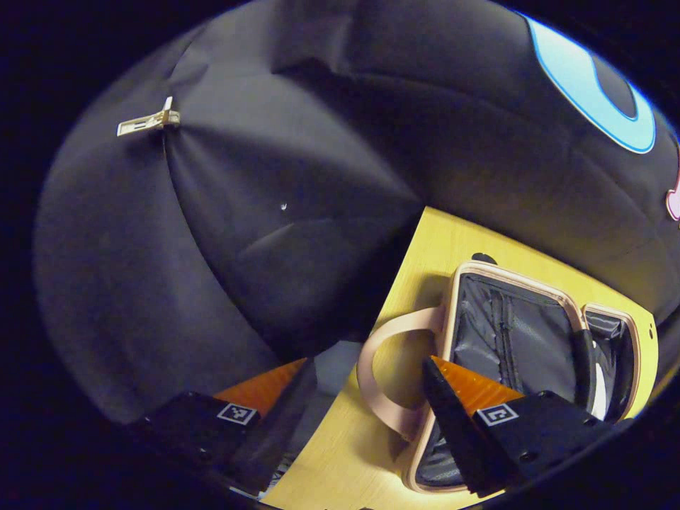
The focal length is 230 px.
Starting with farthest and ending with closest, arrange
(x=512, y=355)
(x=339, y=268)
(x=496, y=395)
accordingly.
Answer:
(x=339, y=268), (x=512, y=355), (x=496, y=395)

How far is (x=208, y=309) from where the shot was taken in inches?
13.38

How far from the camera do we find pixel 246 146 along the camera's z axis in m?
0.303

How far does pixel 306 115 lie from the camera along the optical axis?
302 mm

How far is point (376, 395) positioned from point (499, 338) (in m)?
0.149

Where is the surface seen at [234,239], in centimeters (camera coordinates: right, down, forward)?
(-19.1, -3.3, 38.4)

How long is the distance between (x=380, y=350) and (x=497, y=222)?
387 millimetres

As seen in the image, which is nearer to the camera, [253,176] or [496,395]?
[496,395]

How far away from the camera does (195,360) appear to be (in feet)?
0.981

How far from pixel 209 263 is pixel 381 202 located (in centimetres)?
36.7

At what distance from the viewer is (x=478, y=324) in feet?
0.657

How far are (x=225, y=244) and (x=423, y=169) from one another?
384mm

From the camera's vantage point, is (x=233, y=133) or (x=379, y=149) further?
(x=379, y=149)

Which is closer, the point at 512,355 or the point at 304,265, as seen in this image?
the point at 512,355

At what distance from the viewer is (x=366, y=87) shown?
0.249m

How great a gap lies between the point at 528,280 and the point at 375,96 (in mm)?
374

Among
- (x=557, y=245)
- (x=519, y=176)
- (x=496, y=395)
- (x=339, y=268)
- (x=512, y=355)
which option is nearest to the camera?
(x=496, y=395)

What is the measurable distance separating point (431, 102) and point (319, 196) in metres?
0.277

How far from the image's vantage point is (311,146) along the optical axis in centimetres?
34.5

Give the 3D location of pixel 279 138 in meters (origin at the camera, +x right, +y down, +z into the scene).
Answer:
(-0.105, -0.210, 0.317)

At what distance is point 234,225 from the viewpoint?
37.2 cm

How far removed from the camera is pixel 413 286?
30.8 cm

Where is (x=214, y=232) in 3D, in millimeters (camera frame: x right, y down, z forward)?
(-218, -44, 352)
